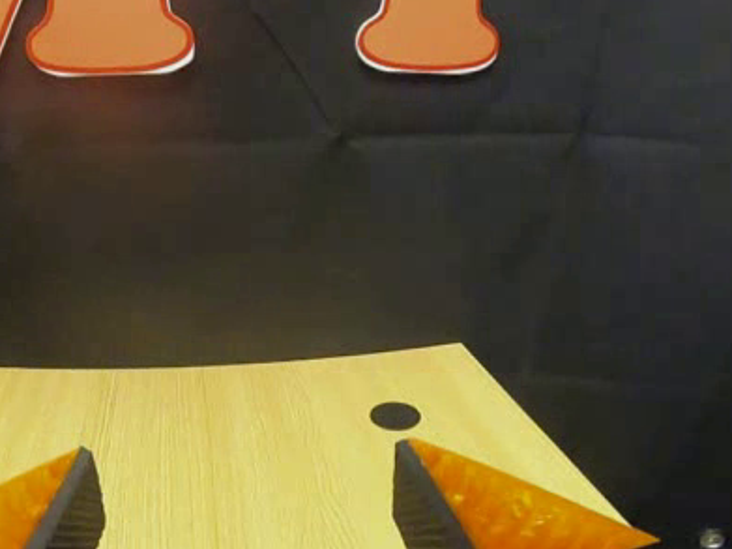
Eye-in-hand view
Q: When you look at this photo, can you tell me which of the two, point (556, 536) or point (716, 229), is positioned farther away from the camera that took it?
A: point (716, 229)
Q: Need depth of point (227, 398) from the camera. Use mm.
A: 630
Q: Between point (349, 503) and point (453, 278), what's closest to the camera?
A: point (349, 503)
Q: Let me know the depth of point (15, 222). Use mm.
A: 502
Q: Calculate the distance from point (227, 398) to point (143, 2). Use mm.
A: 463
